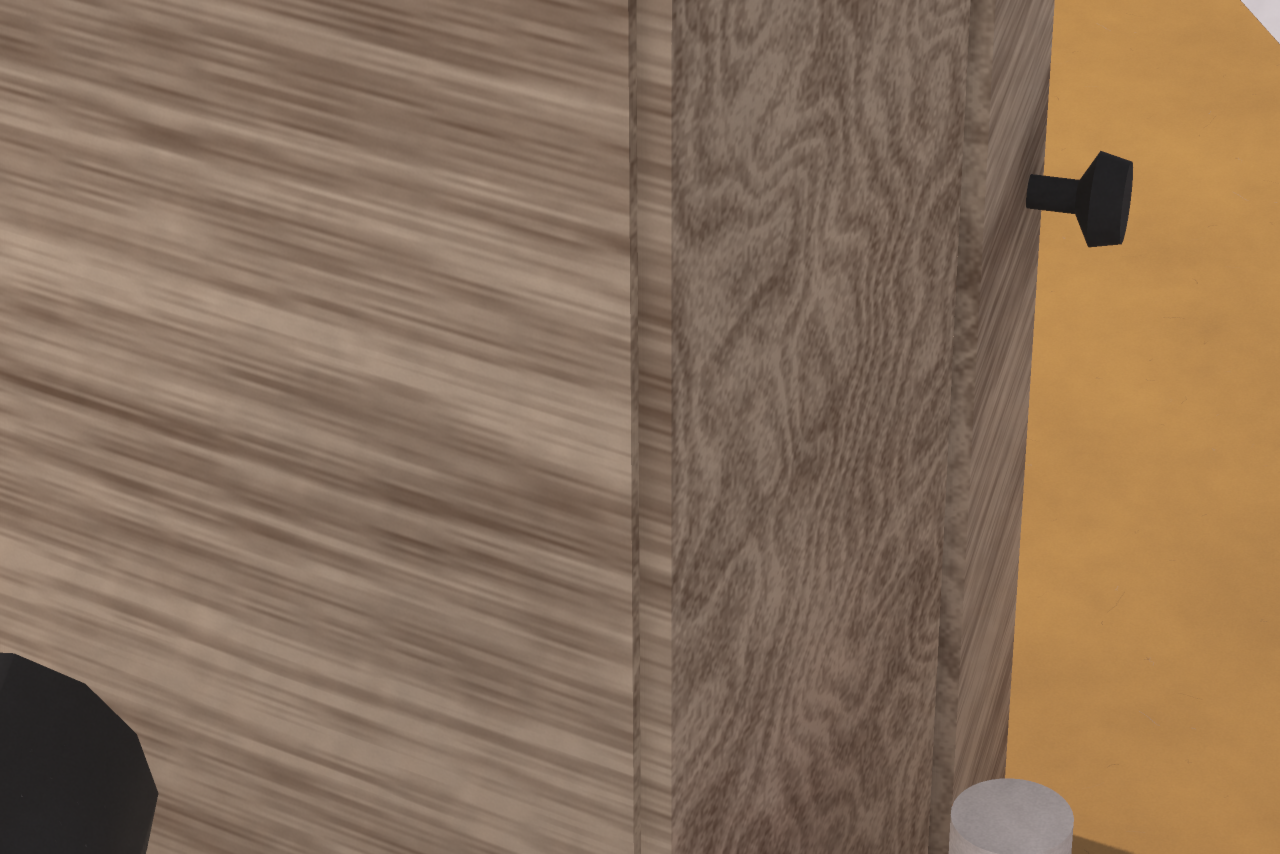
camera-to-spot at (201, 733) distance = 939 millimetres.
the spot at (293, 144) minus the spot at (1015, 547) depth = -288 millimetres.
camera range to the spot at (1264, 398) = 1395 millimetres.
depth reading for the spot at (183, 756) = 947 millimetres.
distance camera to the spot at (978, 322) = 952 millimetres.
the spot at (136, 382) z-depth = 887 millimetres.
